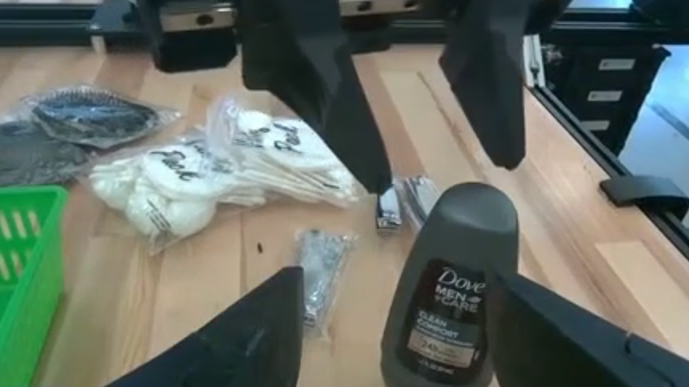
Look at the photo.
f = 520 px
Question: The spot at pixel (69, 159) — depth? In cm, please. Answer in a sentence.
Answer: From the lens, the spot at pixel (69, 159) is about 36.0 cm away.

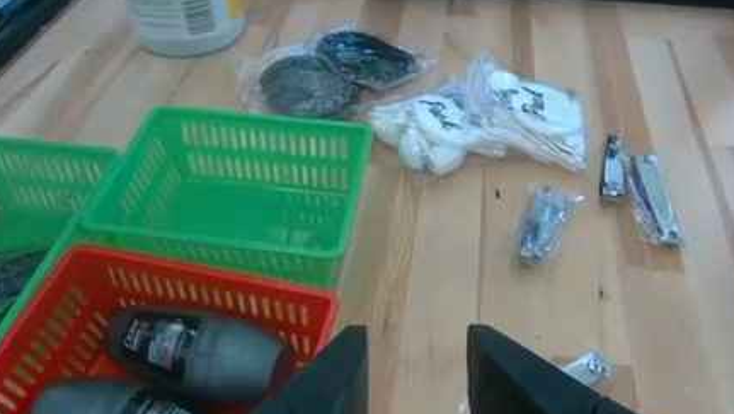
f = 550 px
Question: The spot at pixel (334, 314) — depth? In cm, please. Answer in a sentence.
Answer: From the lens, the spot at pixel (334, 314) is about 26.8 cm away.

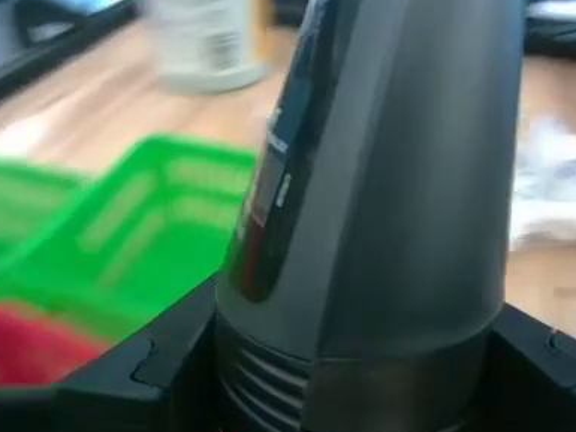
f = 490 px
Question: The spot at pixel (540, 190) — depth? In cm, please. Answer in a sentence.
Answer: From the lens, the spot at pixel (540, 190) is about 28.2 cm away.

